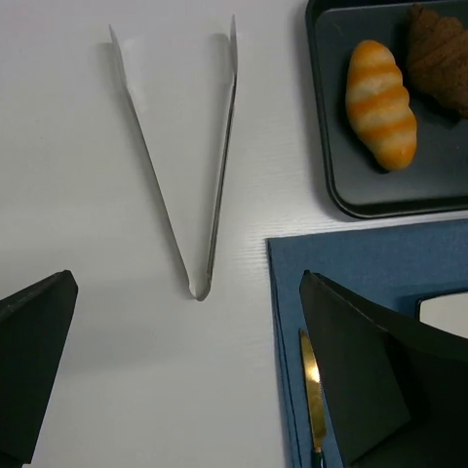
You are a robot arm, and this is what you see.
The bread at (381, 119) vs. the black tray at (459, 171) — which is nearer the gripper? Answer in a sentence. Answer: The hand is nearer to either the bread at (381, 119) or the black tray at (459, 171), and that one is the bread.
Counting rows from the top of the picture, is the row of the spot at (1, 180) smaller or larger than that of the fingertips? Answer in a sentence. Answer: The row number is smaller for the spot at (1, 180).
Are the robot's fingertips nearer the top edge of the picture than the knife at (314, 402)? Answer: Yes.
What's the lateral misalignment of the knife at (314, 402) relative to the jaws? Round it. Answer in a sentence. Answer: Lining my fingers up with the knife at (314, 402) takes a sideways move of 11 centimetres to the right.
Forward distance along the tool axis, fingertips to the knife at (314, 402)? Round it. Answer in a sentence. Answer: The gripper's remaining advance to be level with the knife at (314, 402) is 3 centimetres.
